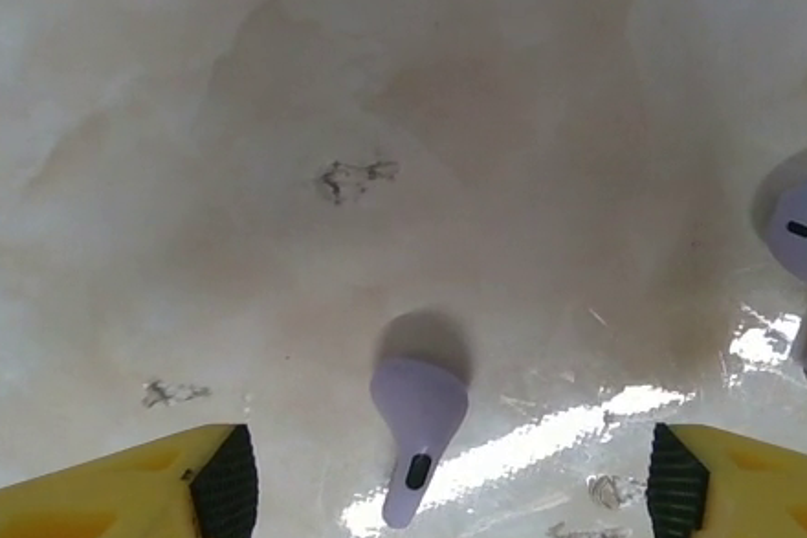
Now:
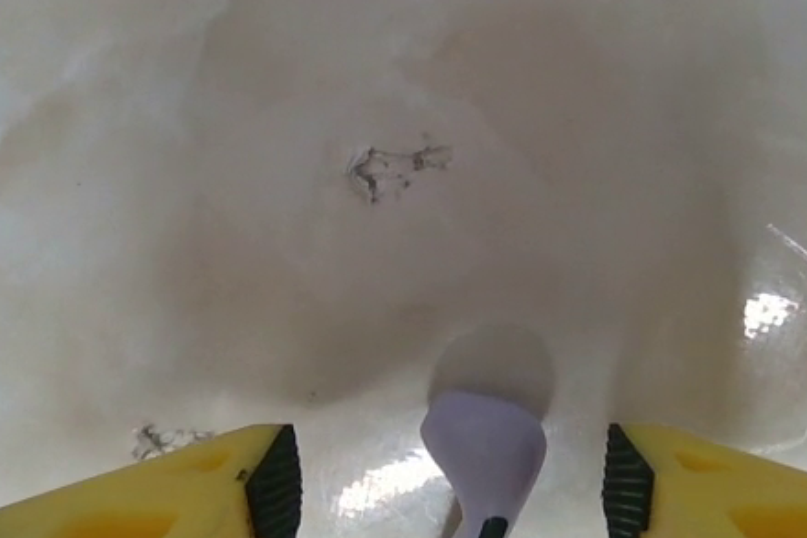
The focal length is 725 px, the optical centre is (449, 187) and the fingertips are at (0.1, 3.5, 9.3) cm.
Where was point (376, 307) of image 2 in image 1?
[337, 287]
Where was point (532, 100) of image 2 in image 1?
[460, 127]
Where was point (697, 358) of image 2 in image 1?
[594, 339]
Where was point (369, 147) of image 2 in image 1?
[334, 160]
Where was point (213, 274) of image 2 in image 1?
[211, 259]
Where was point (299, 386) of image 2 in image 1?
[277, 351]
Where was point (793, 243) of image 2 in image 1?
[667, 246]
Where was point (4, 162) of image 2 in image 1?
[54, 166]
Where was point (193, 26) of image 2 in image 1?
[203, 64]
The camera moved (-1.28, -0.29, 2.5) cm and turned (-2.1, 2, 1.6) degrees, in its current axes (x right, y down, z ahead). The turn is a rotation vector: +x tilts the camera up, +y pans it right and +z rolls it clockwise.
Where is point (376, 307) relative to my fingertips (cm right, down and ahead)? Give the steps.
Match in image 1: (337, 287)
Lens distortion: small
Without the rotation = (337, 287) rotated by (2.1, -2, -1.6) degrees = (314, 264)
Parallax in x = 314 − 376 = -62 px
Pixels from centre = 314 − 449 = -135 px
Depth = (focal length × move right − pixels from centre × move ahead) ÷ parallax = (725 × (-1.28) − (-135) × 2.5) ÷ (-62) = (-928 − (-337.5)) ÷ (-62) = -590.5 ÷ (-62) = 9.5 cm
Right of the camera = (x − centre x) × depth ÷ focal length = (376 − 449) × 9.5 ÷ 725 = -1.0 cm
Down from the camera = (y − centre y) × depth ÷ focal length = (307 − 187) × 9.5 ÷ 725 = 1.6 cm
From the fingertips = (right, down, depth) − fingertips = (-1.0, 1.6, 9.5) − (0.1, 3.5, 9.3) = (-1.1, -1.9, 0.2) cm
Between the fingers? maybe
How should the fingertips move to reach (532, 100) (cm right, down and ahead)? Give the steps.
Match in image 1: (460, 127)
Lens distortion: small
Without the rotation = (460, 127) rotated by (2.1, -2, -1.6) degrees = (433, 100)
Parallax in x = 433 − 532 = -99 px
Pixels from centre = 433 − 449 = -16 px
Depth = (focal length × move right − pixels from centre × move ahead) ÷ parallax = (725 × (-1.28) − (-16) × 2.5) ÷ (-99) = (-928 − (-40)) ÷ (-99) = -888 ÷ (-99) = 9.0 cm
Right of the camera = (x − centre x) × depth ÷ focal length = (532 − 449) × 9.0 ÷ 725 = 1.0 cm
Down from the camera = (y − centre y) × depth ÷ focal length = (100 − 187) × 9.0 ÷ 725 = -1.1 cm
From the fingertips = (right, down, depth) − fingertips = (1.0, -1.1, 9.0) − (0.1, 3.5, 9.3) = (0.9, -4.6, -0.3) cm
Between the fingers? no
